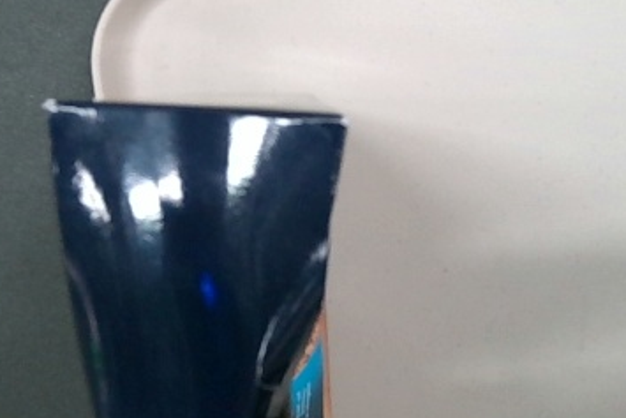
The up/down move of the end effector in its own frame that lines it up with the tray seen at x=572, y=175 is 2 inches up.
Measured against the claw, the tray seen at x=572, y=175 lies right.
